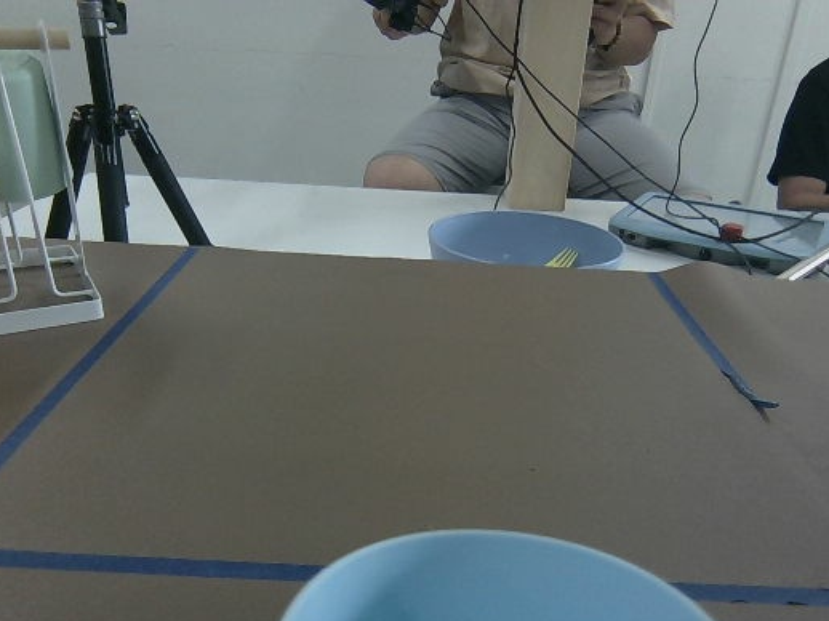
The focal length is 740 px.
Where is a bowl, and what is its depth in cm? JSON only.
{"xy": [525, 239], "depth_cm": 82.5}
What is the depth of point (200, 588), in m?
0.290
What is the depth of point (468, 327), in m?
0.528
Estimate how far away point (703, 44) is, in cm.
229.3
